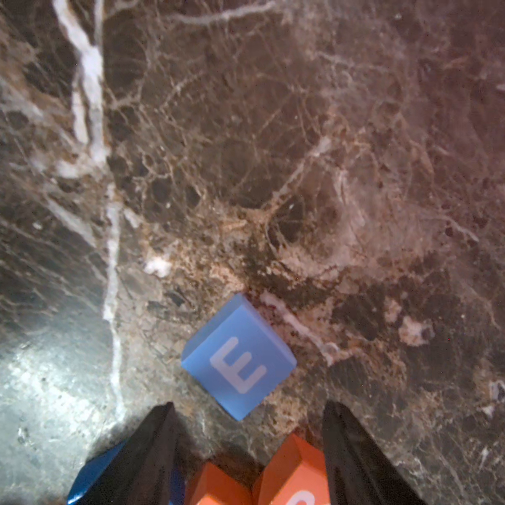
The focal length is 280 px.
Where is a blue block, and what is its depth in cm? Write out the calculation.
Pixel: (236, 354)
Edges: (206, 389), (270, 327)
Apparent size = √((270 - 206)² + (389 - 327)²) = 89 px
Real size ≈ 3.0 cm
Depth = focal length × real size / apparent size = 280 × 3.0 / 89 = 9.4 cm
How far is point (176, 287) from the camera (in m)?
0.107
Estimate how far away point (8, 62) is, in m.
0.090
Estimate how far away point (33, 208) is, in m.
0.097
